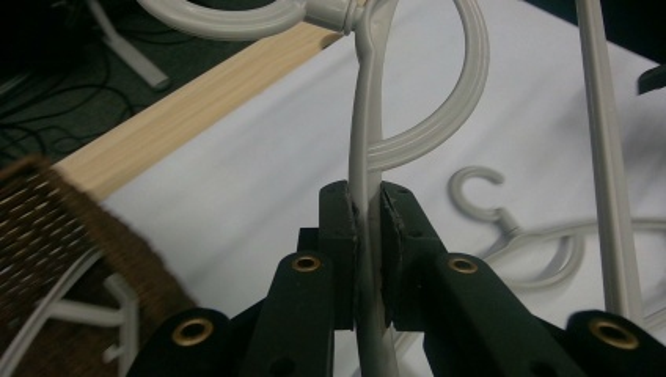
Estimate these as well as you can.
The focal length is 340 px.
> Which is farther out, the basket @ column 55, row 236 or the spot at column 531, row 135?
the spot at column 531, row 135
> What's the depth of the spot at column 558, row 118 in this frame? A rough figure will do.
approx. 16 inches
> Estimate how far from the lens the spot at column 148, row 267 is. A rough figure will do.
approx. 9 inches
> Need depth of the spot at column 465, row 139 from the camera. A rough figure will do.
approx. 15 inches
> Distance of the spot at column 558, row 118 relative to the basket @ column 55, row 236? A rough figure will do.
approx. 20 inches
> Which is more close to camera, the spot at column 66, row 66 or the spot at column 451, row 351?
the spot at column 451, row 351
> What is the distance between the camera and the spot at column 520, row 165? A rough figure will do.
approx. 14 inches
